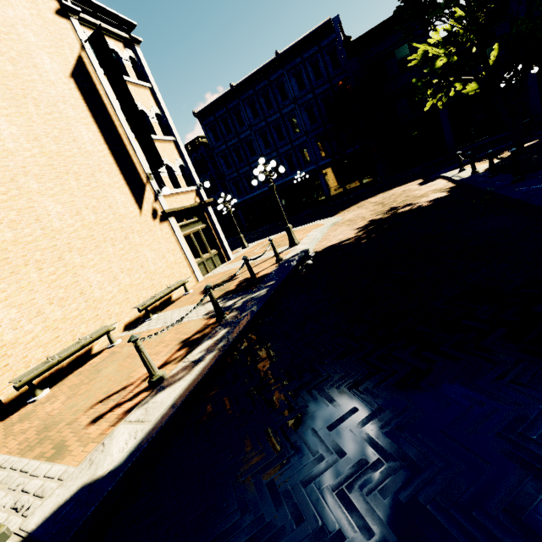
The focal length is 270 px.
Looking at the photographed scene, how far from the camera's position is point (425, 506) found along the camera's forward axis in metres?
1.69

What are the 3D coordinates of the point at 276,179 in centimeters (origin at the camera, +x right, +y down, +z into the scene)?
(57, -950, 2828)

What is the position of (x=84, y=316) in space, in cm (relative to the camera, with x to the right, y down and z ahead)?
(-547, 133, 795)

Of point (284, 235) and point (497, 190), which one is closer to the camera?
point (497, 190)

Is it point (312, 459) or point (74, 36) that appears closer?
point (312, 459)

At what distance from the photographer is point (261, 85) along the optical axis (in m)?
25.5

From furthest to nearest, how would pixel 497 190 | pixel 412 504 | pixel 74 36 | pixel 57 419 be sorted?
1. pixel 74 36
2. pixel 497 190
3. pixel 57 419
4. pixel 412 504

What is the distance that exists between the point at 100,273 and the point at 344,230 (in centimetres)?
884

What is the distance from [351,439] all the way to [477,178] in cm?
1087

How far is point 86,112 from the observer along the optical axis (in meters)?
9.65

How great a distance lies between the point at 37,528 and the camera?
2.56m

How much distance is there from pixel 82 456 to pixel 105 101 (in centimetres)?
1203

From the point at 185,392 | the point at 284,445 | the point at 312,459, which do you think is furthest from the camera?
the point at 185,392

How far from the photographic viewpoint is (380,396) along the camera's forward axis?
2.60 metres

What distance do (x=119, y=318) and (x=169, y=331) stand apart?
9.98 ft

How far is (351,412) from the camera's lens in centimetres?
256

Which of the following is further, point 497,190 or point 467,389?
point 497,190

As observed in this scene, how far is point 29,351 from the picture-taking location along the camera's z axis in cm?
669

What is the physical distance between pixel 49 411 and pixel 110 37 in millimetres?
14427

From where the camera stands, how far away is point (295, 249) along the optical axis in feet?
34.4

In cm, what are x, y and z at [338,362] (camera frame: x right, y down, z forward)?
(83, 112, 333)

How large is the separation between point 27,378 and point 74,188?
576 centimetres

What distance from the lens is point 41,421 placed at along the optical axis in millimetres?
4891
